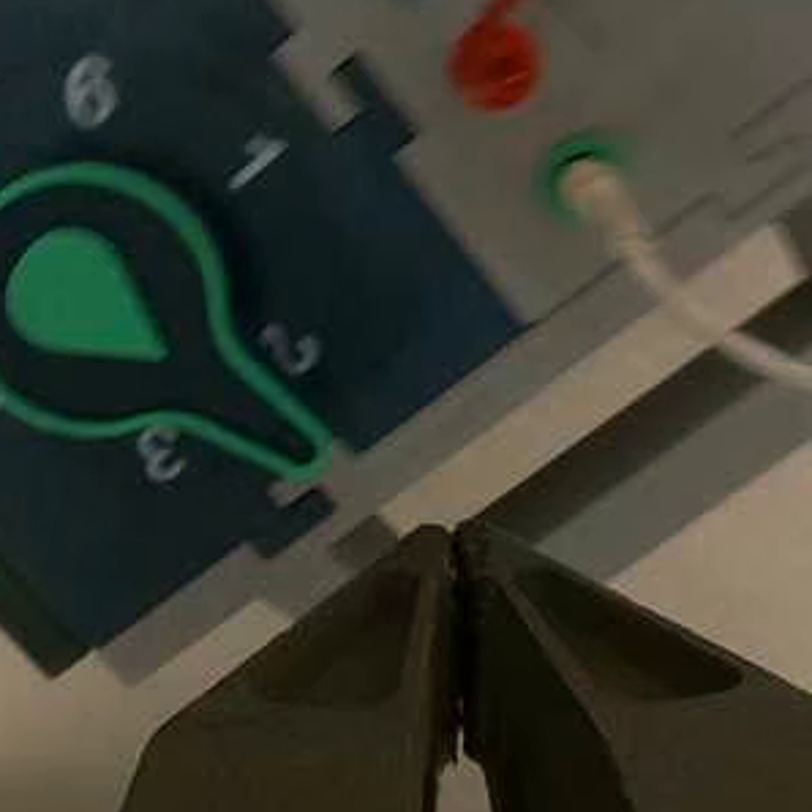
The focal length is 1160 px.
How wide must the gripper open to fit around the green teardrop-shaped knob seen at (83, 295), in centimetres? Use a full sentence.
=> Side to side, the width of the green teardrop-shaped knob seen at (83, 295) is about 1.9 cm.
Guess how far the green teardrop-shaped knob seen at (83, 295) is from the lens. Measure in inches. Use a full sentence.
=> The range from the camera to the green teardrop-shaped knob seen at (83, 295) is 6.8 in.
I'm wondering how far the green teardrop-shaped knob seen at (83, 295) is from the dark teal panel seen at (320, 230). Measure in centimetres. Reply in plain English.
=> Straight-line distance, the dark teal panel seen at (320, 230) to the green teardrop-shaped knob seen at (83, 295): 4.1 cm.
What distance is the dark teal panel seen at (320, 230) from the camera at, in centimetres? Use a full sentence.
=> From where the picture was taken, the dark teal panel seen at (320, 230) is about 19.2 cm away.
